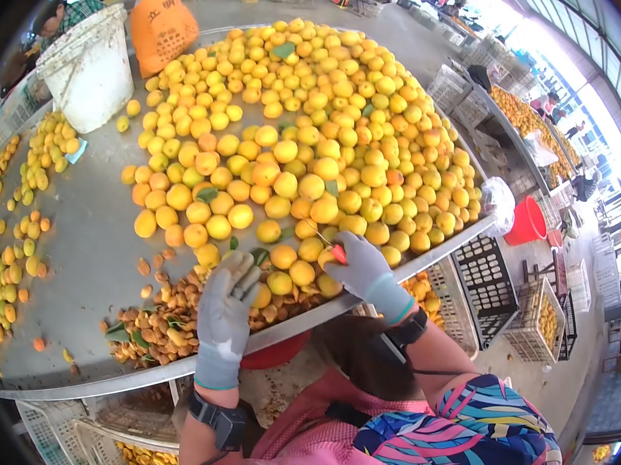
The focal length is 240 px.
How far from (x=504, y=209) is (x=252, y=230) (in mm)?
726

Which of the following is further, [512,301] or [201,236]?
[512,301]

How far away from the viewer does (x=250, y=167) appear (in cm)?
42.9

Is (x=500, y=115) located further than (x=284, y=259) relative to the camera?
Yes

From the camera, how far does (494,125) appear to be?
1680 mm

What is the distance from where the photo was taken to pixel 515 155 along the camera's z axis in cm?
165.0

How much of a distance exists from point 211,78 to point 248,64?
105 millimetres

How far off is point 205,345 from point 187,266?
19.0cm

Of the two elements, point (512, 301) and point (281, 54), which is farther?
point (512, 301)

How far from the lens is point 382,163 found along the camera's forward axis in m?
0.493

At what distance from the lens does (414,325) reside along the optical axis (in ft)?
0.951

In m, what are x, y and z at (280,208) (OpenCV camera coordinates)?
(-0.054, -0.043, 0.427)

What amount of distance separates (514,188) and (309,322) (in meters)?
2.074

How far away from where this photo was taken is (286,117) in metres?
0.555

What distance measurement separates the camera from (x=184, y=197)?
0.399 meters

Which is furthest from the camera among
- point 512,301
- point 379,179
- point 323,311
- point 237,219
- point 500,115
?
point 500,115

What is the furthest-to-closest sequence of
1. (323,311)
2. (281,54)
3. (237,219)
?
(281,54)
(237,219)
(323,311)

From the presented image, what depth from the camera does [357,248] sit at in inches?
13.29

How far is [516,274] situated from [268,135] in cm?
161.5

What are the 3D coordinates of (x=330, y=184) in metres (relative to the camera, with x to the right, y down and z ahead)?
(0.038, -0.093, 0.459)

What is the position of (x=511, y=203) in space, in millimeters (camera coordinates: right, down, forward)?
(656, -104, 573)

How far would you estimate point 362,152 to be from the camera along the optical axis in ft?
1.713

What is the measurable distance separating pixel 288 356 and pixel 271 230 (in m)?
0.332
